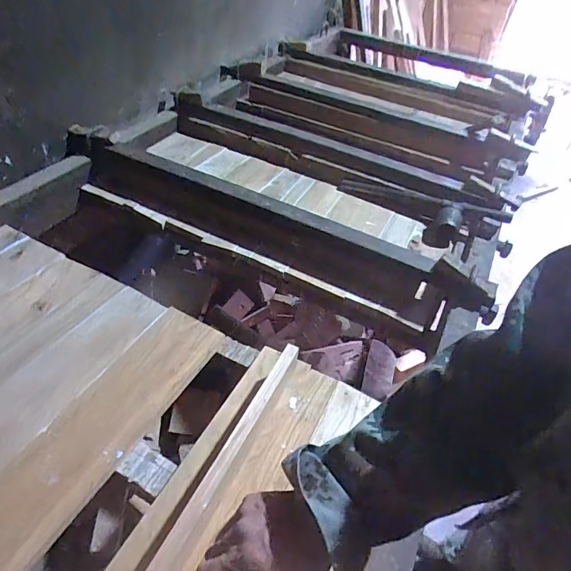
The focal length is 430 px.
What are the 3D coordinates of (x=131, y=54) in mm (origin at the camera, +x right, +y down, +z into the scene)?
(-444, -665, 1231)

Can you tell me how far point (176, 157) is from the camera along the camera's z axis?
127.4 cm

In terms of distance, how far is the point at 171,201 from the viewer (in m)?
1.145

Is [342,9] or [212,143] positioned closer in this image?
[212,143]

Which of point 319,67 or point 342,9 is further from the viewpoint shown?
point 342,9

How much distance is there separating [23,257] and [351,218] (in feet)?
2.646

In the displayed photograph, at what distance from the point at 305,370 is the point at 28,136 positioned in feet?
2.862

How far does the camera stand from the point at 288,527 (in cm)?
40.5

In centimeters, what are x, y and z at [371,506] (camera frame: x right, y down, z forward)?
(7.5, 19.1, 37.0)

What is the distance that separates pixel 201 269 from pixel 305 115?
26.96 inches

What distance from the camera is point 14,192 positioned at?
105.0cm

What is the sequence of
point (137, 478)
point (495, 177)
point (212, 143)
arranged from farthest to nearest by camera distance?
point (212, 143), point (495, 177), point (137, 478)

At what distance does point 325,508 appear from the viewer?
0.365 meters

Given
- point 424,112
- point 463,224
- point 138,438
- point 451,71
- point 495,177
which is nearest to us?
point 138,438

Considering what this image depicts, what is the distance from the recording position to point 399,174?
115.4cm

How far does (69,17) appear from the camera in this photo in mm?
1092

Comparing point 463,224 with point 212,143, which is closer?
point 463,224

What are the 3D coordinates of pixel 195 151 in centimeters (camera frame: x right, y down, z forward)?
(-26.5, -39.6, 125.7)

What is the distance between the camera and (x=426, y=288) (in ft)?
3.018

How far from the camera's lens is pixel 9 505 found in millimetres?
599

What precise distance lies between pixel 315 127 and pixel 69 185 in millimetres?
878

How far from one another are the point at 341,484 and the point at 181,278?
1.297m

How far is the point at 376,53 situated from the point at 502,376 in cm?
206.8
